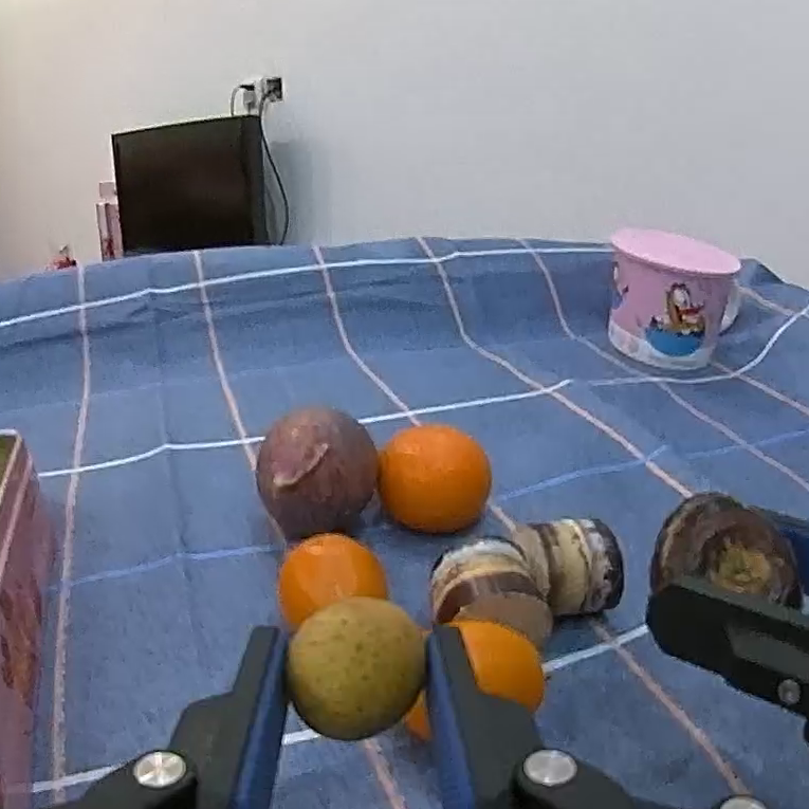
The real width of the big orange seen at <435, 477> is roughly 4.4 cm.
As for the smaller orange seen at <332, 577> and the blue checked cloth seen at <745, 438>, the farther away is the blue checked cloth.
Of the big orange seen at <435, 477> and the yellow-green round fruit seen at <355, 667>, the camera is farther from the big orange.
